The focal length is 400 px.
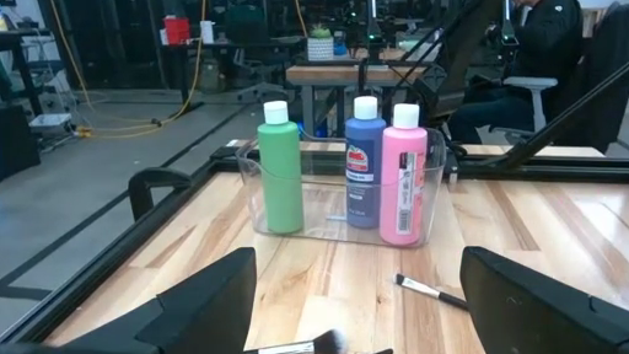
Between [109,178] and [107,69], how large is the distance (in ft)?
8.147

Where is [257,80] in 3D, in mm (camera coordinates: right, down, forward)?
(-678, -1150, 4851)

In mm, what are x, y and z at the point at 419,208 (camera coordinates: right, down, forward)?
(120, 36, 450)

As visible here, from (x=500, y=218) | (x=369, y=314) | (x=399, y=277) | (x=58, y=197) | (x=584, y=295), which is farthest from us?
(x=58, y=197)

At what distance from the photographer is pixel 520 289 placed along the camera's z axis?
78mm

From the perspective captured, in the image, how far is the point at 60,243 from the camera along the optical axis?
6.878ft

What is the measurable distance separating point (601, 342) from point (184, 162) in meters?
3.175

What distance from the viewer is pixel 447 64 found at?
57.8 cm

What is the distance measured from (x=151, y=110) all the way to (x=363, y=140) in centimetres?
457.2

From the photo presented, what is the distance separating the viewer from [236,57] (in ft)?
15.555

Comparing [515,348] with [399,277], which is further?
[399,277]

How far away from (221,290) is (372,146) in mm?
388

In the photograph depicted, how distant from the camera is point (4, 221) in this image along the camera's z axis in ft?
7.745

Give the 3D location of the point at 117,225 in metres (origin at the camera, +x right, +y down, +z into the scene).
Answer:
(-1.103, 0.274, 2.253)

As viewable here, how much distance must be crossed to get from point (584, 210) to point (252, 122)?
3650mm

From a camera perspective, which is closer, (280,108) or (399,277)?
(399,277)

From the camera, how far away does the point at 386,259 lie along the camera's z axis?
456 mm

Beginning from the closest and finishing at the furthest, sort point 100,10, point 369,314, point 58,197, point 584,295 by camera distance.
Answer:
point 584,295, point 369,314, point 58,197, point 100,10

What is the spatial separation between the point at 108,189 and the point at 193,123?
60.79 inches

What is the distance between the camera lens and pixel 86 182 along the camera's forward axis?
9.407ft

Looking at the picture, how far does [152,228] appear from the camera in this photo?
1.751 feet

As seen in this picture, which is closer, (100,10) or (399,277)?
(399,277)

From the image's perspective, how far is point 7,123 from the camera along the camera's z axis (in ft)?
9.895
